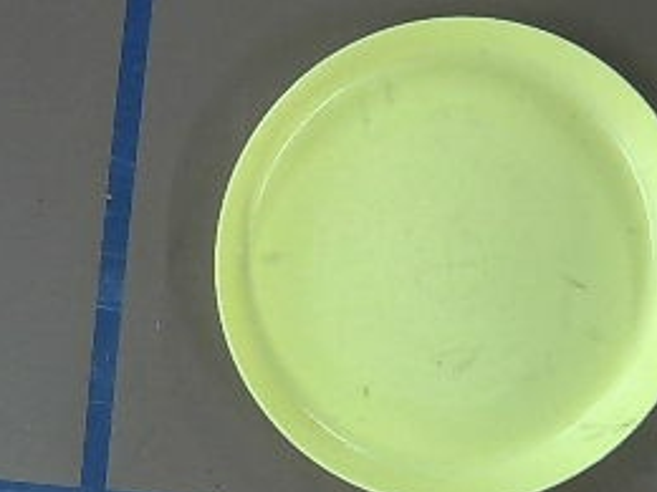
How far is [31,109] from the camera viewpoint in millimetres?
448

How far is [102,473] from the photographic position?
1.479 feet

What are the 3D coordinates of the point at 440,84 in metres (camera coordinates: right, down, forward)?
(0.043, -0.061, 0.458)

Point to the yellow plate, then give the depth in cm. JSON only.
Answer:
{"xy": [456, 258], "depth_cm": 46.2}

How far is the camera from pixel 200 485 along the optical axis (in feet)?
1.49

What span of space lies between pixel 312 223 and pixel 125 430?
4.31 inches

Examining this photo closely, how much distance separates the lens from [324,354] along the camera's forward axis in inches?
17.93

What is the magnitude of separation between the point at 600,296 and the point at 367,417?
0.10 meters

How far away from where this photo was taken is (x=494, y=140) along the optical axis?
462 millimetres

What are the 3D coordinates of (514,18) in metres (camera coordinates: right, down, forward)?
(0.071, -0.087, 0.467)

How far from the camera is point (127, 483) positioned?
17.79 inches

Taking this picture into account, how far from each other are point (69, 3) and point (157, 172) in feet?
0.24

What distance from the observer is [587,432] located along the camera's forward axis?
46.0cm

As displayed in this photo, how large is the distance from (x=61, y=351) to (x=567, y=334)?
198 millimetres

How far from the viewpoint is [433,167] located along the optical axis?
0.46 meters
